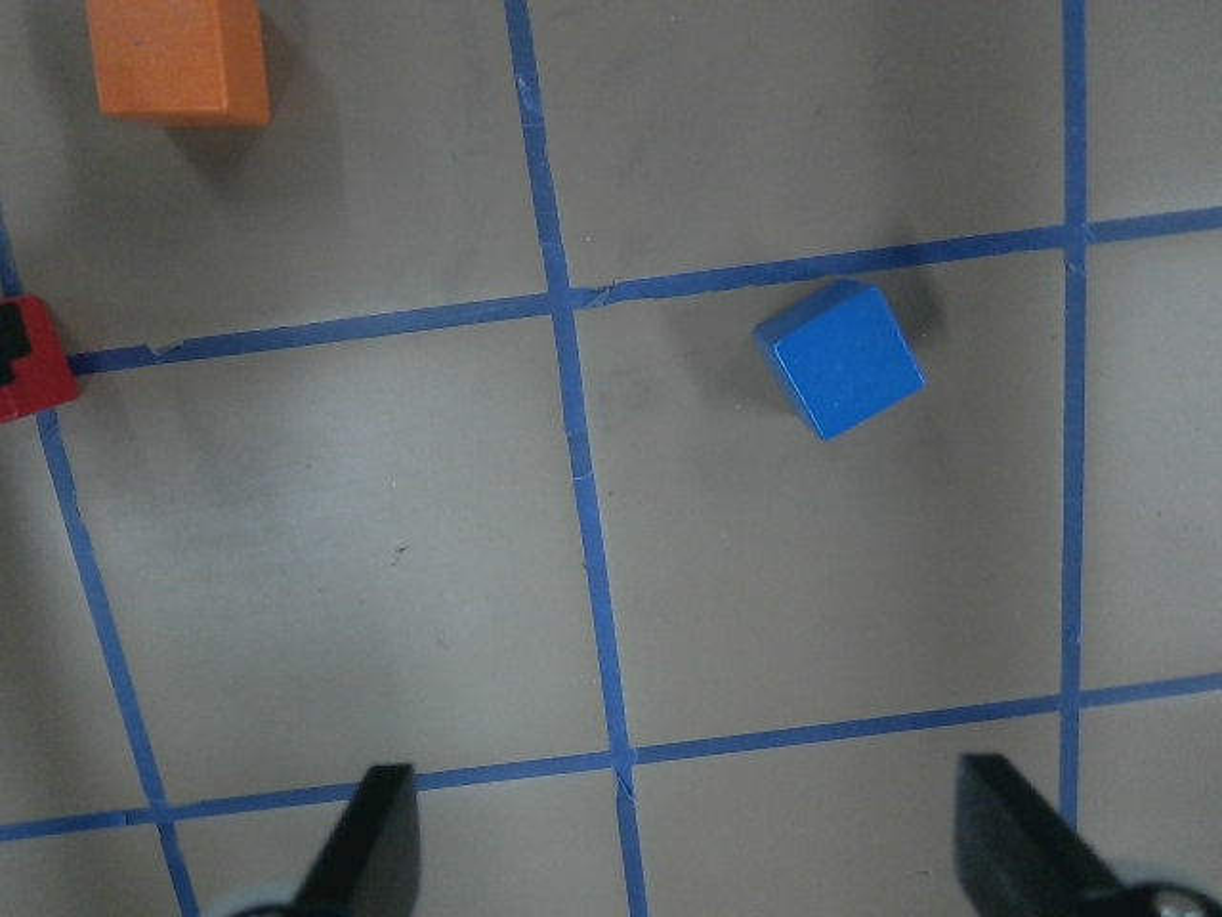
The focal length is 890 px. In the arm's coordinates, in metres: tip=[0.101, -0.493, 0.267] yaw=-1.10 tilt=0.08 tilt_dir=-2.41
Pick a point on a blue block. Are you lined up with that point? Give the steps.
Blue block: pixel (837, 352)
Spot straight below the gripper: (628, 473)
Offset right in the picture ≈ 0.085 m
Offset up in the picture ≈ 0.060 m
Picture right, in the arm's axes = (cos(yaw), sin(yaw)) = (cos(-1.10), sin(-1.10)) = (0.454, -0.891)
Picture up, in the arm's axes = (-sin(yaw), cos(yaw)) = (0.891, 0.454)
Move = offset right · picture right + offset up · picture up = 0.085 · (0.454, -0.891) + 0.060 · (0.891, 0.454) = (0.092, -0.048) m
New position = tip + move = (0.101, -0.493) + (0.092, -0.048) = (0.193, -0.541) m
Length of the move = √(0.092² + (-0.048)²) = 0.104 m
Lined up (within 0.02 m)? 0.104 ≥ 0.02, so no
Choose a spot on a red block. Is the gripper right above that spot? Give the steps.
Red block: pixel (35, 377)
Spot straight below the gripper: (628, 473)
Offset right in the picture ≈ -0.258 m
Offset up in the picture ≈ 0.055 m
Picture right, in the arm's axes = (cos(yaw), sin(yaw)) = (cos(-1.10), sin(-1.10)) = (0.454, -0.891)
Picture up, in the arm's axes = (-sin(yaw), cos(yaw)) = (0.891, 0.454)
Move = offset right · picture right + offset up · picture up = -0.258 · (0.454, -0.891) + 0.055 · (0.891, 0.454) = (-0.068, 0.255) m
New position = tip + move = (0.101, -0.493) + (-0.068, 0.255) = (0.033, -0.238) m
Length of the move = √((-0.068)² + 0.255²) = 0.264 m
Lined up (within 0.02 m)? 0.264 ≥ 0.02, so no
